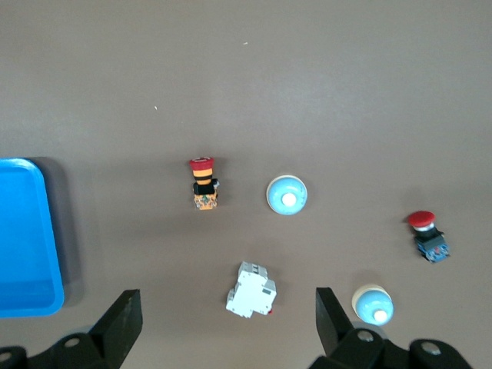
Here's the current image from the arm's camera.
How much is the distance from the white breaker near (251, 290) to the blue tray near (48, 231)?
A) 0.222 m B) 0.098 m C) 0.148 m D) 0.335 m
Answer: D
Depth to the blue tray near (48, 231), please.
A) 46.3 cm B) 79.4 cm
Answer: A
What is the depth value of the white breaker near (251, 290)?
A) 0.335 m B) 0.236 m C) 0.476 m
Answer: C
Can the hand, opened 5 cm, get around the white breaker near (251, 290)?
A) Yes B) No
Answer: B
